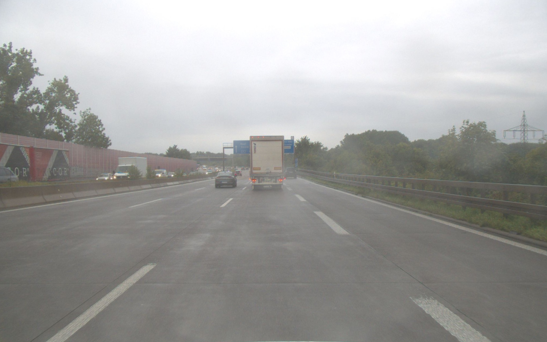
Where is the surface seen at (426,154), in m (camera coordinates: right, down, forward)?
(23.41, -2.39, 70.96)

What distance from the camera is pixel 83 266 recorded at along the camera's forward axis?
292 inches

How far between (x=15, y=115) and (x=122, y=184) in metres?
36.1

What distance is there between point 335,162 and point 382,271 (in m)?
61.9

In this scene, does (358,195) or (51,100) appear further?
(51,100)

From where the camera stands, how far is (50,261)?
790 centimetres

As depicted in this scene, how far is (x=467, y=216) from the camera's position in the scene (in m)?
13.8

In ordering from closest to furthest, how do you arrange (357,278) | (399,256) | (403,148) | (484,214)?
(357,278), (399,256), (484,214), (403,148)

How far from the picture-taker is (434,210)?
16050 mm

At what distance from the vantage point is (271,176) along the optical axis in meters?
34.2

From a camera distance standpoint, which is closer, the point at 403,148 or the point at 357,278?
the point at 357,278

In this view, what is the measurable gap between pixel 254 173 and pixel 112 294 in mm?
28350

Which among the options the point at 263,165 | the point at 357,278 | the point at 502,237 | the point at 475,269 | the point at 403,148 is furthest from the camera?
the point at 403,148

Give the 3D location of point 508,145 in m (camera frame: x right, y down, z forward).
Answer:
(12.34, -1.28, 24.28)

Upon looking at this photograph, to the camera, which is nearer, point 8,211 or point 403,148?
point 8,211

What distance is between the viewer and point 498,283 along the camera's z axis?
6365mm

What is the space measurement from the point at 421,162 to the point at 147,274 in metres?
69.0

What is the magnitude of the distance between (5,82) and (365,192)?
210 feet

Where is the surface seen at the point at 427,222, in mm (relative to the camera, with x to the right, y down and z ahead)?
(4503, 1441, 13557)

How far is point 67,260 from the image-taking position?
795 centimetres

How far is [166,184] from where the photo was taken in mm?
49861

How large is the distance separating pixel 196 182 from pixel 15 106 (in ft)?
84.1

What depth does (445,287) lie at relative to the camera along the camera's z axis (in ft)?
20.2
